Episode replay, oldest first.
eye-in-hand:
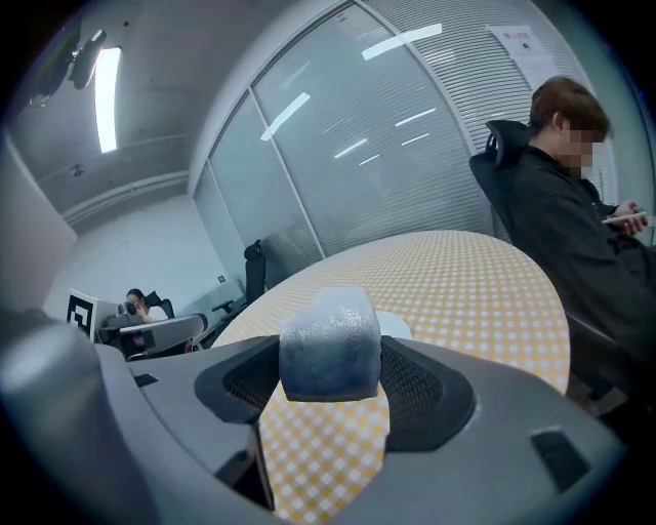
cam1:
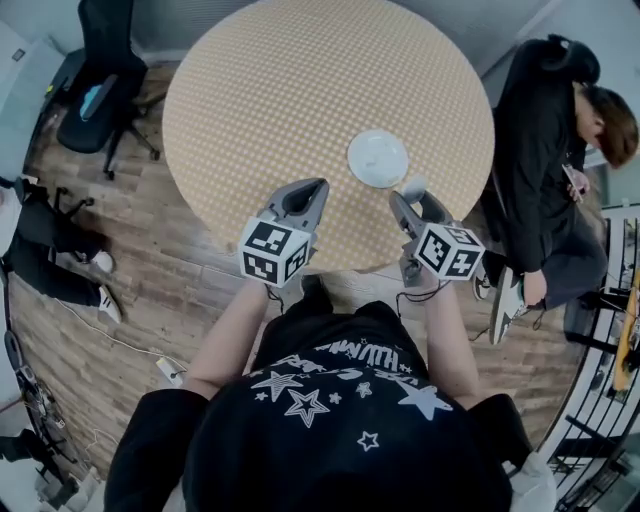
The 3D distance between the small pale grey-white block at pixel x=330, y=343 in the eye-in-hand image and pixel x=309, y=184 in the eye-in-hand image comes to 109.8 centimetres.
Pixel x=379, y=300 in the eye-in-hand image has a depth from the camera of 33.8 centimetres.
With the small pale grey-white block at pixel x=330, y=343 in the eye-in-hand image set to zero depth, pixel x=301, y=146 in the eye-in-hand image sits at 81.8 centimetres.
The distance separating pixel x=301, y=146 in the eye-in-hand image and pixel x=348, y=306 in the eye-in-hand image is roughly 115.8 centimetres.
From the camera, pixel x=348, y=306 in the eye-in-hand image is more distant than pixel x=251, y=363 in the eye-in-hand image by 3.7 centimetres.
